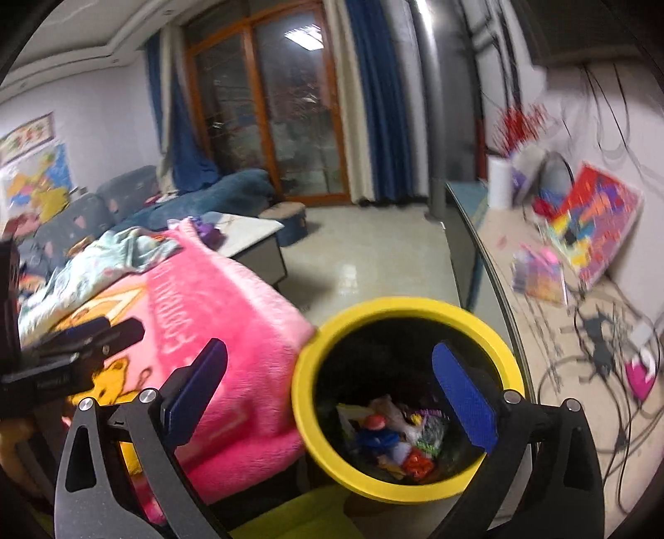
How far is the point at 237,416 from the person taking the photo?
22.4 cm

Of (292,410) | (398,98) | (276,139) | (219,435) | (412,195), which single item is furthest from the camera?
(276,139)

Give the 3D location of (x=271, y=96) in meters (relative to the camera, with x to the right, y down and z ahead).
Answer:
(-0.594, -1.779, 2.085)

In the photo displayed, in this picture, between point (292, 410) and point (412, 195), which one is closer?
point (292, 410)

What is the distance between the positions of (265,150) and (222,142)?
2.012ft

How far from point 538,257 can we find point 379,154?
1.640 meters

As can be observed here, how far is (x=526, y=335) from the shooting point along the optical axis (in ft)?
1.146

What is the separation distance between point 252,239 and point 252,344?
28.92 inches

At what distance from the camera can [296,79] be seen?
195.3cm

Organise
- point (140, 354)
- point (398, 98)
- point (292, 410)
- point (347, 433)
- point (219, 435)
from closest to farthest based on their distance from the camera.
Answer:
point (219, 435), point (292, 410), point (140, 354), point (347, 433), point (398, 98)

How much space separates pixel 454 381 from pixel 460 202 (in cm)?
101.7

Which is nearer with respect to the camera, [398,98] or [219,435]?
[219,435]

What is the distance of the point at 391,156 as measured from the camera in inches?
71.91

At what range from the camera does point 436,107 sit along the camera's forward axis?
1.318 meters

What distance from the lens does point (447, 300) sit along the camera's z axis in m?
1.092

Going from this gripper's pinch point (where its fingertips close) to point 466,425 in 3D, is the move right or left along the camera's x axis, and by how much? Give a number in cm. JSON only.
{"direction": "right", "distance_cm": 5.0}

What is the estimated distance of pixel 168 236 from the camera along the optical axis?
623 millimetres

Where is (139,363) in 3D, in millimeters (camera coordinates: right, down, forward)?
(-267, 128, 267)

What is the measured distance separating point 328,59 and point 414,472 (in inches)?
104.73

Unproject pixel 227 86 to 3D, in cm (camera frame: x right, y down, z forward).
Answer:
(-109.6, -199.5, 202.9)

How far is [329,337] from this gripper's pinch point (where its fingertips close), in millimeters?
187

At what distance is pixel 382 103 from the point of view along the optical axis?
1.589 m

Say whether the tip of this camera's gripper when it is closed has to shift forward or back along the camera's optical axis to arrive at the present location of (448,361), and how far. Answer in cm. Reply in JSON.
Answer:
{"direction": "back", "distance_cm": 3.4}

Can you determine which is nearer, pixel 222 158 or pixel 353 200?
pixel 353 200

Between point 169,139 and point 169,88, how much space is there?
610 mm

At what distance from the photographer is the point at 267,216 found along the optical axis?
5.673 ft

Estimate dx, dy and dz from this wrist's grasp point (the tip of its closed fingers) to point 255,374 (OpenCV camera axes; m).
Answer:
(-0.080, 0.072, 0.119)
